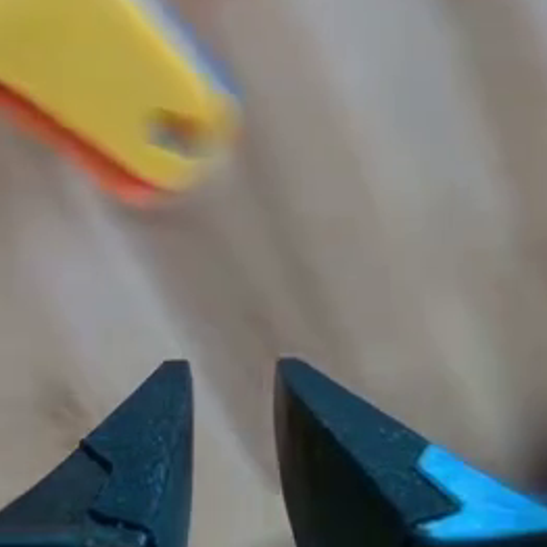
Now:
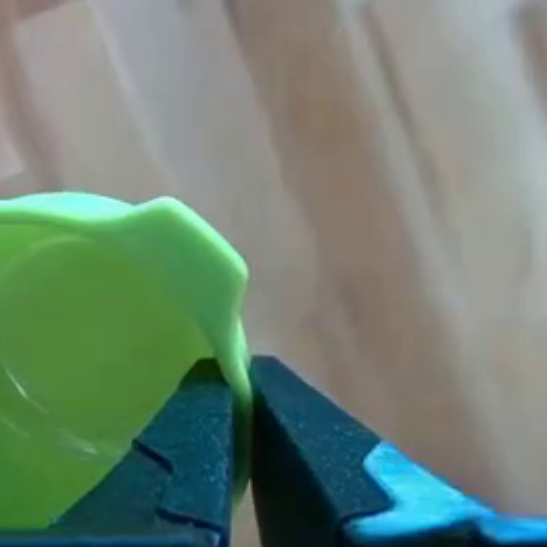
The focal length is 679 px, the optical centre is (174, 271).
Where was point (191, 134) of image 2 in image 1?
[395, 111]
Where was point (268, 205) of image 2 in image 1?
[465, 174]
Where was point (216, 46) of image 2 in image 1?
[419, 16]
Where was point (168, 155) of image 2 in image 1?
[373, 135]
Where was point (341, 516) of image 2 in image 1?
on the gripper
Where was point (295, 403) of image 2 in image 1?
on the gripper
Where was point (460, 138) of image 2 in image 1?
out of view
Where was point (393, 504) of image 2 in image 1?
on the gripper
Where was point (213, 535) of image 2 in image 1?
on the gripper
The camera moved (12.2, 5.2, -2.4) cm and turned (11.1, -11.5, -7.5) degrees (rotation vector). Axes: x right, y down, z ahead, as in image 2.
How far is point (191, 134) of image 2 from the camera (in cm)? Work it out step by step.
In image 1: (395, 111)
Lens distortion: small
Without the rotation = (395, 111) rotated by (-11.1, 11.5, 7.5) degrees = (563, 278)
Parallax in x = 563 - 191 = 372 px
Pixels from centre = 563 - 174 = 389 px
Depth = (focal length * move right - pixels from centre * move ahead) / parallax = (679 * 12.2 - 389 * (-2.4)) / 372 = (8283.8 - (-933.6)) / 372 = 9217.4 / 372 = 24.8 cm
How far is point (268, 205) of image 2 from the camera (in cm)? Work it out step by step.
In image 1: (465, 174)
Lens distortion: small
Without the rotation = (465, 174) rotated by (-11.1, 11.5, 7.5) degrees = (645, 356)
Parallax in x = 645 - 268 = 377 px
Pixels from centre = 645 - 174 = 471 px
Depth = (focal length * move right - pixels from centre * move ahead) / parallax = (679 * 12.2 - 471 * (-2.4)) / 377 = (8283.8 - (-1130.4)) / 377 = 9414.2 / 377 = 25.0 cm
